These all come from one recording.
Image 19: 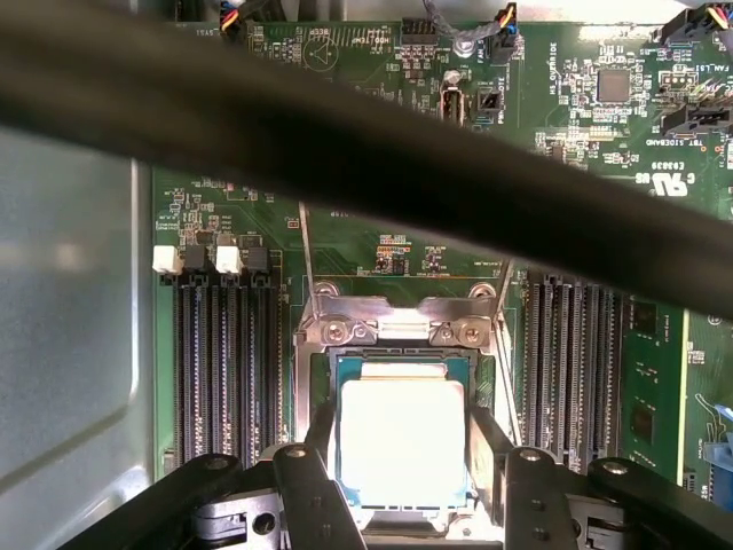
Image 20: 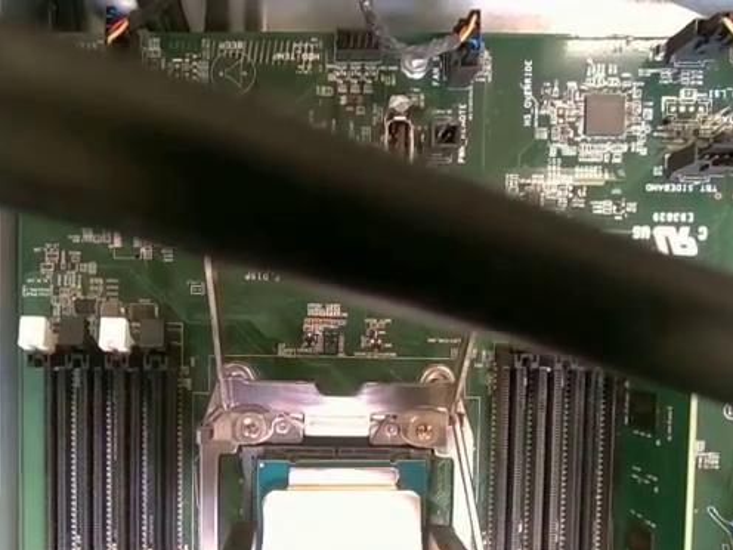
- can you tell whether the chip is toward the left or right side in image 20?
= right
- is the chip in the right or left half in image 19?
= right
